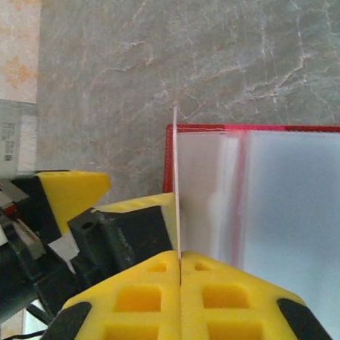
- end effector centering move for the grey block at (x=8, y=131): Left 9 centimetres, up 1 centimetre
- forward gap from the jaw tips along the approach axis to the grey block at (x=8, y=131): 8 centimetres
